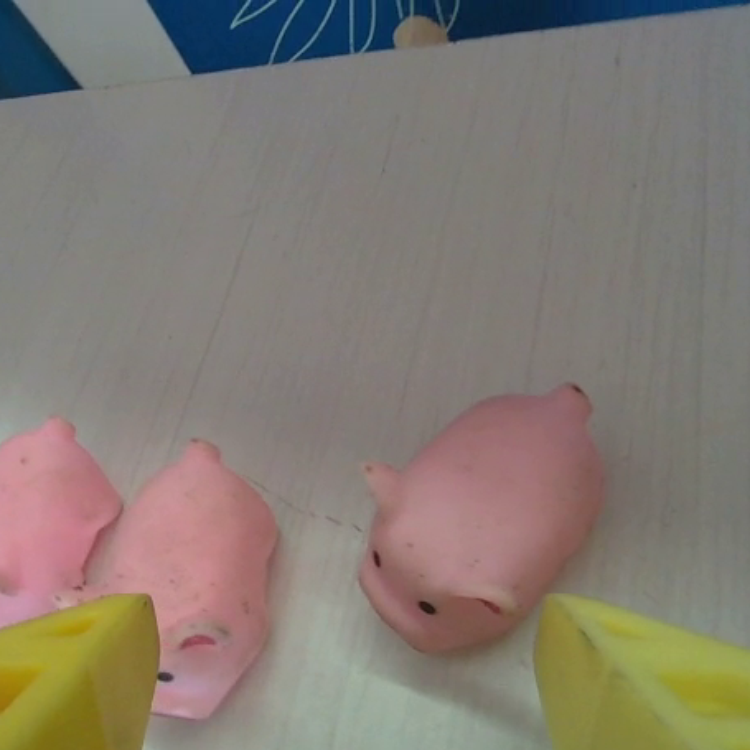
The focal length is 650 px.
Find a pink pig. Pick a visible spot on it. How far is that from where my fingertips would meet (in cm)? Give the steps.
Where the fingertips would meet: pixel (347, 627), depth ≈ 9.4 cm
Pink pig: pixel (482, 520), depth ≈ 10.1 cm
Ahead = object depth - fingertip depth = 10.1 - 9.4 = 0.7 cm
Right of the fingertips ≈ 2.1 cm
Down from the fingertips ≈ -1.4 cm
Straight-line distance = sqrt(ahead^2 + right^2 + down^2) = sqrt(0.7^2 + 2.1^2 + (-1.4)^2) = 2.6 cm
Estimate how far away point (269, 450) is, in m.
0.15
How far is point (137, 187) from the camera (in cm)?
20.6
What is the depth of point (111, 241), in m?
0.20
